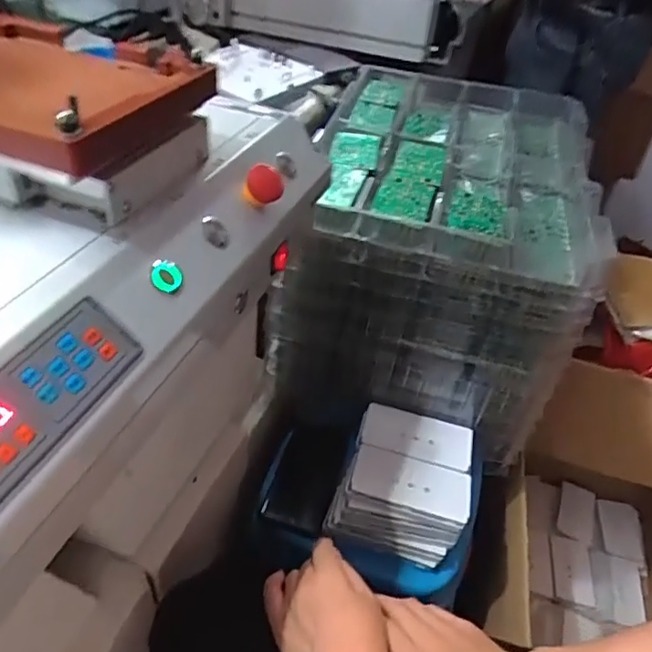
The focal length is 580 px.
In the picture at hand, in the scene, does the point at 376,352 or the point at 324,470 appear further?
the point at 324,470

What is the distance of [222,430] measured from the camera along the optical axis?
675 mm

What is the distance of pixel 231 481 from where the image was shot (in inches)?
27.10

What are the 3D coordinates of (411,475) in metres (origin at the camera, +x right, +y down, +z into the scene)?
(0.101, 0.176, 0.679)

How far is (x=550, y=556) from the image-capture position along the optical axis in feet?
3.720

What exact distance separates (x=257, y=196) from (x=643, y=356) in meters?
0.950

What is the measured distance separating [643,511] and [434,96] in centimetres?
91.5

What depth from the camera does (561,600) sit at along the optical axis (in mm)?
1070

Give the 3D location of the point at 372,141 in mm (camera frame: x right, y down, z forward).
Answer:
(61, -243, 758)

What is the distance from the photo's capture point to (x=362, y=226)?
63.9 cm

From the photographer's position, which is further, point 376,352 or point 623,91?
point 623,91

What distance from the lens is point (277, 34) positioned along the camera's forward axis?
1060 mm

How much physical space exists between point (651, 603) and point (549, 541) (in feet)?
0.716

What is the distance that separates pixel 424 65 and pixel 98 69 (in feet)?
2.217

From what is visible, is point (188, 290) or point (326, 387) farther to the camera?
point (326, 387)

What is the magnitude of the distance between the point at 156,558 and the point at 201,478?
93 millimetres

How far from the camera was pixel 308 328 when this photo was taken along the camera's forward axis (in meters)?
0.718

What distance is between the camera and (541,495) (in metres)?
1.262

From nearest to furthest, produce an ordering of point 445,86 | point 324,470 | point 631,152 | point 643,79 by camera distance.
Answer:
1. point 445,86
2. point 324,470
3. point 643,79
4. point 631,152

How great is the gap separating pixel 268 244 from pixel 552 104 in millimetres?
618

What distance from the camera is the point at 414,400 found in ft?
2.443

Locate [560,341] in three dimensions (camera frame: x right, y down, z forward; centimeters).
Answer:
(26.1, 1.7, 64.2)

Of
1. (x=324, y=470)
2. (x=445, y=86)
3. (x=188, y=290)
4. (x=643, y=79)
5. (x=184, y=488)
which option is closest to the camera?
(x=188, y=290)
